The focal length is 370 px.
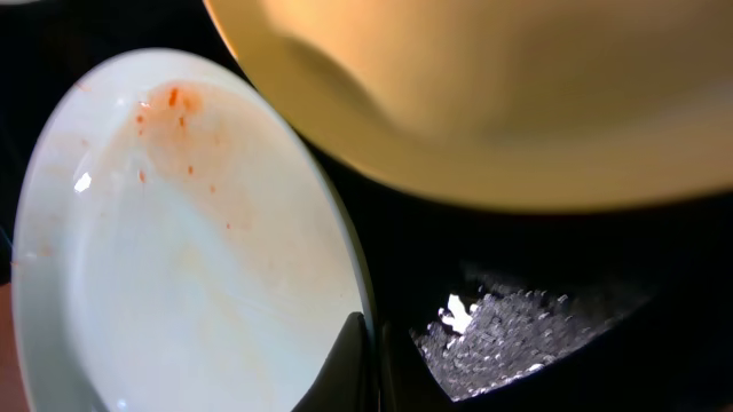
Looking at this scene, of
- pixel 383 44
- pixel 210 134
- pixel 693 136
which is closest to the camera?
pixel 693 136

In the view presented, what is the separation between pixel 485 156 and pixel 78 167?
0.170 metres

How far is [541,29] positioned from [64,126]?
0.593ft

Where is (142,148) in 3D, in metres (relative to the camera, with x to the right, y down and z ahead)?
(-0.089, -0.023, 0.149)

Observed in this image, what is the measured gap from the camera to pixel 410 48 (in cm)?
10.1

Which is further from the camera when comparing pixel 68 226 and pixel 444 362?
pixel 68 226

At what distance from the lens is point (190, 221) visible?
144 millimetres

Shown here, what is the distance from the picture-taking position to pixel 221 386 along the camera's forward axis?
14.0 cm

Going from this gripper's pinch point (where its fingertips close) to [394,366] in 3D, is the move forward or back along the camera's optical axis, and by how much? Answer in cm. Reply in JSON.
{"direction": "back", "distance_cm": 3.0}

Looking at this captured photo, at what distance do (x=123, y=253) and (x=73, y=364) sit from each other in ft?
0.202

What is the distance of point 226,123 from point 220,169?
1.7cm

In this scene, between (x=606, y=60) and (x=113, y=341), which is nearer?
(x=606, y=60)

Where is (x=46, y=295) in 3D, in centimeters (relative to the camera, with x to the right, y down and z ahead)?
(-14.7, 4.2, 17.1)

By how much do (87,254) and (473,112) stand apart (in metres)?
0.177

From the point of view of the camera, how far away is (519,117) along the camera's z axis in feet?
0.305

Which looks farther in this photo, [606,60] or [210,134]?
[210,134]

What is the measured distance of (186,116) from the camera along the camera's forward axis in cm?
13.6

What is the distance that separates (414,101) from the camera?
0.103 m

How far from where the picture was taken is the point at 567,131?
0.089 meters

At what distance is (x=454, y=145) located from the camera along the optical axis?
0.328 ft

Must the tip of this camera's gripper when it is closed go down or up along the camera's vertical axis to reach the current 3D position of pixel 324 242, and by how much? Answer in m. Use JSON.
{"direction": "up", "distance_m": 0.023}

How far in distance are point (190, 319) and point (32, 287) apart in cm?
8.8

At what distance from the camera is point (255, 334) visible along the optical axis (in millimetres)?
132

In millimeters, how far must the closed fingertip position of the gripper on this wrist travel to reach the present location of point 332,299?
25

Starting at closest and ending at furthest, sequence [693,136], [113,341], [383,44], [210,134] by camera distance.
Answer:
[693,136]
[383,44]
[210,134]
[113,341]

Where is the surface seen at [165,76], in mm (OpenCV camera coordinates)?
(-73, -47, 136)

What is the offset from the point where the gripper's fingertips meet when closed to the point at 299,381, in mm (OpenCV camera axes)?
(-21, 24, 28)
